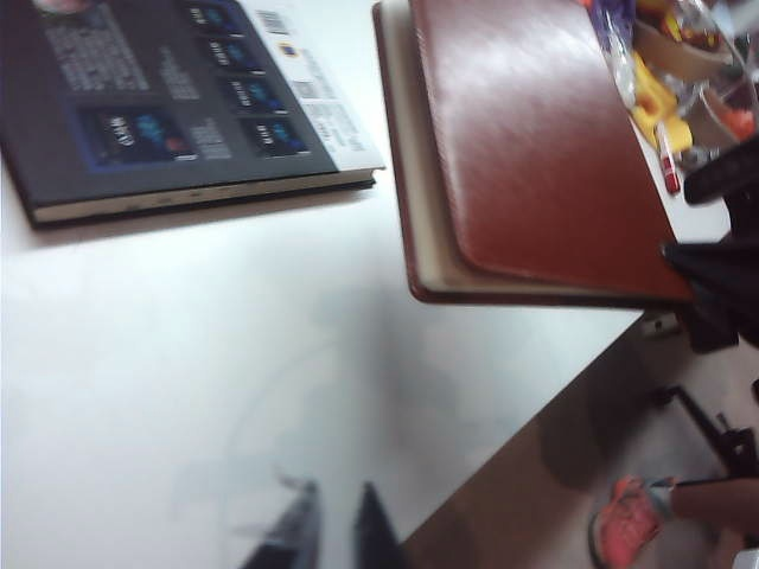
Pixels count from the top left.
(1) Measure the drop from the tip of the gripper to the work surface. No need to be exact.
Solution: about 0.19 meters
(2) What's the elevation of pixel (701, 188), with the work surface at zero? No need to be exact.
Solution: about 0.16 meters
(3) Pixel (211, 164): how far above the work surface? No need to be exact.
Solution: about 0.02 meters
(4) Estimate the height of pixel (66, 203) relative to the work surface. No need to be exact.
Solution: about 0.02 meters
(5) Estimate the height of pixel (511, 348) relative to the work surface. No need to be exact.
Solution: about 0.00 meters
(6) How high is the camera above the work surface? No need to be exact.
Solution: about 0.28 meters
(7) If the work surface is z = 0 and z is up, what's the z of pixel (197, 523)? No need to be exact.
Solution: about 0.00 meters
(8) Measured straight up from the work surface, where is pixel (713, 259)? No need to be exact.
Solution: about 0.17 meters
